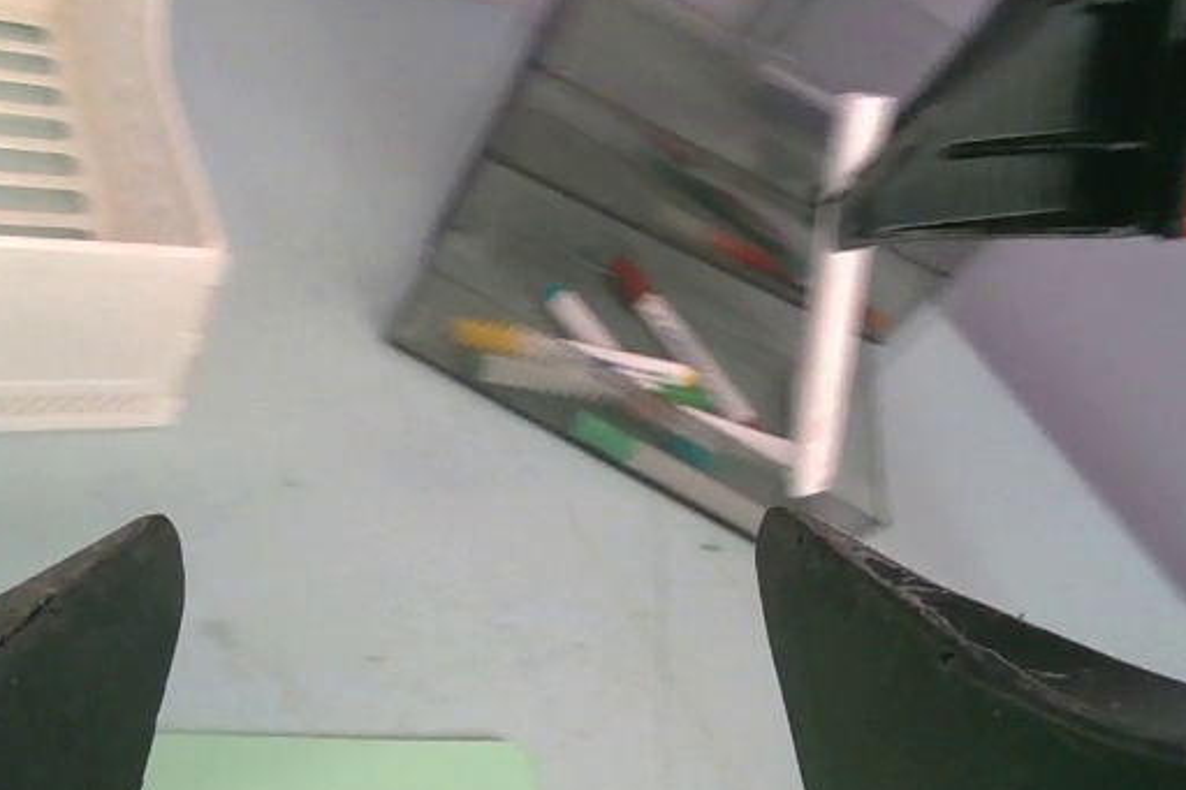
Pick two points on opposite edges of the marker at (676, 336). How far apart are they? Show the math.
Physical span ≈ 11.3 cm
Opposite edges: (613, 262), (753, 425)
Span in pixels = √((753 - 613)² + (425 - 262)²) = 215 px
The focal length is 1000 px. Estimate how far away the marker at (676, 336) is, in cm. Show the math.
Depth = focal length × physical span / span in pixels = 1000 × 11.3 / 215 = 52.6 cm
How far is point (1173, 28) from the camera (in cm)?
24.1
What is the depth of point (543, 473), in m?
0.45
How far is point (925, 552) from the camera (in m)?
0.54
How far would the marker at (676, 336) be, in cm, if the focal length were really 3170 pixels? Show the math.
Depth = focal length × physical span / span in pixels = 3170 × 11.3 / 215 = 166.6 cm
